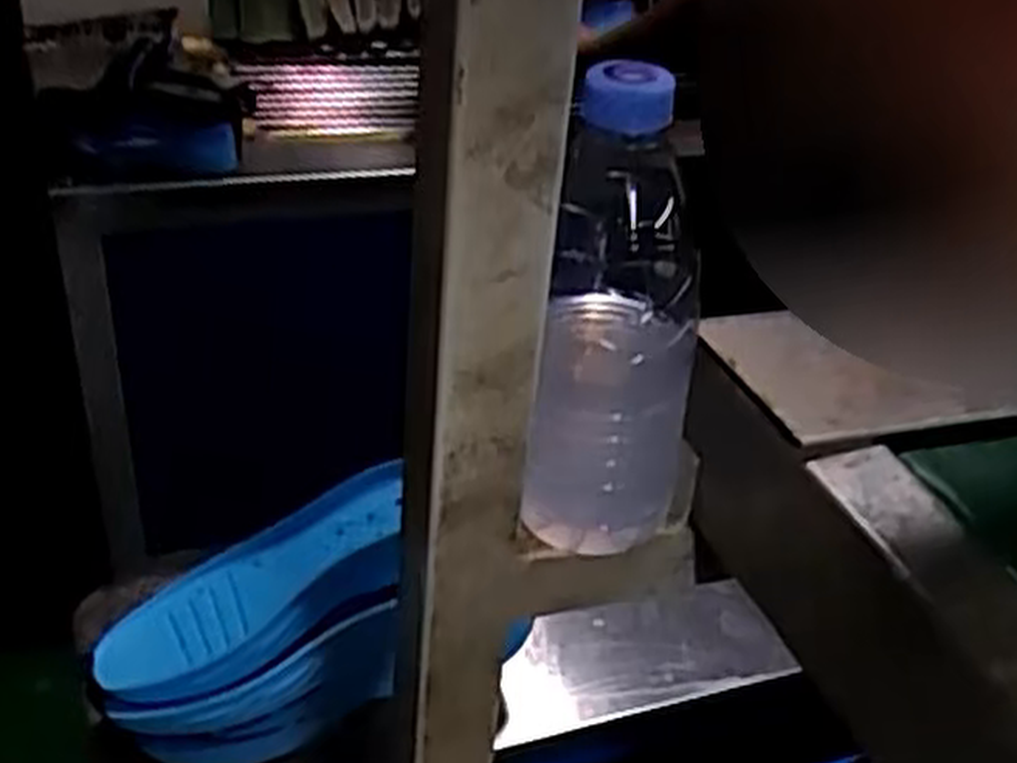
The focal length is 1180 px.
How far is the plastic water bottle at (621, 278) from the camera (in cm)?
46.3
